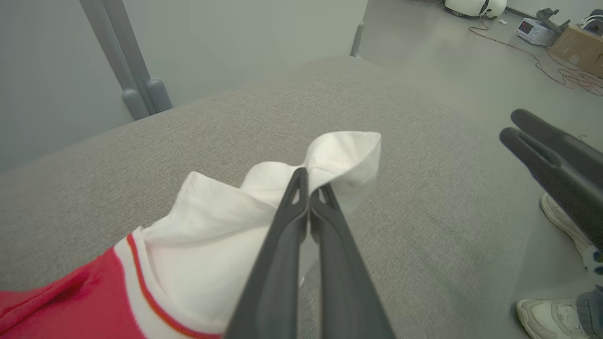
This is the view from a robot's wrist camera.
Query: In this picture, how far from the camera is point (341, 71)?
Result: 0.468 m, roughly.
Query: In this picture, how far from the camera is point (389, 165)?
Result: 0.309 m, roughly.
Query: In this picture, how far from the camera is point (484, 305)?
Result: 0.214 m, roughly.
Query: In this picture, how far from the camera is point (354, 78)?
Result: 0.454 m, roughly.
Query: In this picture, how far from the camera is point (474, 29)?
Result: 2.239 m, roughly.
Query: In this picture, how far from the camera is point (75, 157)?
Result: 0.252 m, roughly.
